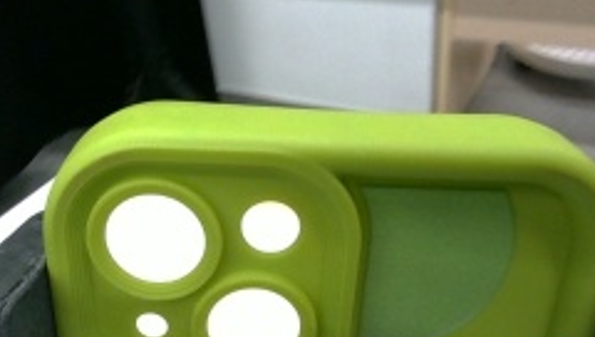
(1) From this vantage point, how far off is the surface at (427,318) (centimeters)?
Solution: 8 centimeters.
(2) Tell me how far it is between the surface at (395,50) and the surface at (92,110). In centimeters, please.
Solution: 84 centimeters.
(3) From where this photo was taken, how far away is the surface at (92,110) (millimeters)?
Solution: 1459 millimeters.
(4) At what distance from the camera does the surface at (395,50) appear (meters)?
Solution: 1.47 meters.
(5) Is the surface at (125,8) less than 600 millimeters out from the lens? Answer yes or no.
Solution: No.
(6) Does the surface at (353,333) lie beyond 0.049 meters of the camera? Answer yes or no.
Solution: Yes.
